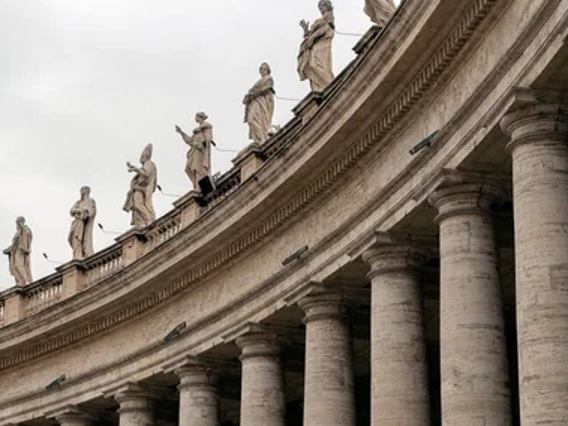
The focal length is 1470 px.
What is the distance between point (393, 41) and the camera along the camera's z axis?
34785mm

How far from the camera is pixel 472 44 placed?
32.7 metres

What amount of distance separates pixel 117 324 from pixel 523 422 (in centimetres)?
2826

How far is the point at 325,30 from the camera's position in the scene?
46.0 m

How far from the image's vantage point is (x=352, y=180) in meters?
39.7

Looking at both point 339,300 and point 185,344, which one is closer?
point 339,300

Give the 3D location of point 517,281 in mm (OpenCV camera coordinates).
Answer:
(4629, 1352, 29237)

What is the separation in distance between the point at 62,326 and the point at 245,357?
12933 millimetres

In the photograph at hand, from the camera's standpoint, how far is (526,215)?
96.1ft

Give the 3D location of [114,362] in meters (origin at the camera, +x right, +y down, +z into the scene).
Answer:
(-6.21, 5.47, 53.54)

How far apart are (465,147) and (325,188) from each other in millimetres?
8752

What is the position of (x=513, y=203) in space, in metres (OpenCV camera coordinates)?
(5.01, -0.21, 32.27)

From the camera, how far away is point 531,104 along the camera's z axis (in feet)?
97.7

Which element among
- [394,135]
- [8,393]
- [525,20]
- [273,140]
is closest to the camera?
[525,20]

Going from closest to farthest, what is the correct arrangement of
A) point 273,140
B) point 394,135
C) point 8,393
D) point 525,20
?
point 525,20 < point 394,135 < point 273,140 < point 8,393

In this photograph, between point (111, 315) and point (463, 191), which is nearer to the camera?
point (463, 191)

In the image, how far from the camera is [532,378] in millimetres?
27830

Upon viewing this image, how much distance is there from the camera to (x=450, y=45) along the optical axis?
3335 centimetres

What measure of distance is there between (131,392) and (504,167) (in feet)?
75.0

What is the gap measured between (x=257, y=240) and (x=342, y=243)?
6185 millimetres

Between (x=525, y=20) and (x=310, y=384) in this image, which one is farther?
(x=310, y=384)

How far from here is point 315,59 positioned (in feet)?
151

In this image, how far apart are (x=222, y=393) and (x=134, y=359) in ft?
11.6
